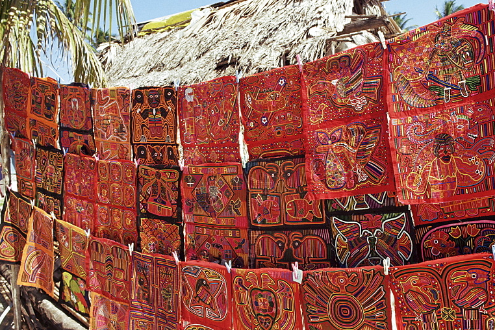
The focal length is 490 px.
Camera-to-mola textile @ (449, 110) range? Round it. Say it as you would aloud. One hundred seventy-three centimetres.
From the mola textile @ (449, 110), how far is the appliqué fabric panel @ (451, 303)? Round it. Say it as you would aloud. Sixty-eight centimetres.
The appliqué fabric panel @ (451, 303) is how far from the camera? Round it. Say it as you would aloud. One hundred seventy-five centimetres.
